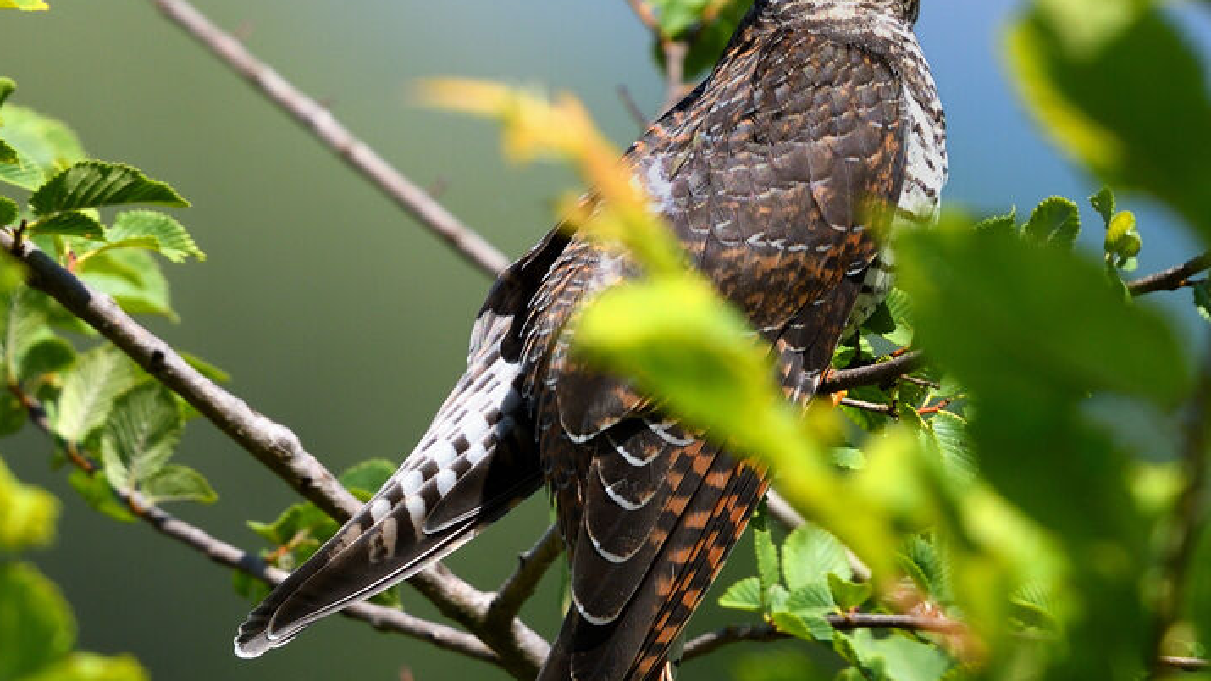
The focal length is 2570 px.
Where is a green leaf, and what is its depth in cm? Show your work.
Position in the image: (1032, 315)
Edge pixels: (901, 260), (1186, 378)
Span in pixels = √((1186 − 901)² + (378 − 260)²) = 308 px
Physical span ≈ 5.7 cm
Distance from the camera = focal length × physical span ÷ span in pixels = 2570 × 5.7 ÷ 308 = 47.6 cm
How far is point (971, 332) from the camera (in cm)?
47.8
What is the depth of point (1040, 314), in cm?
47.4
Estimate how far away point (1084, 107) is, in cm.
47.1
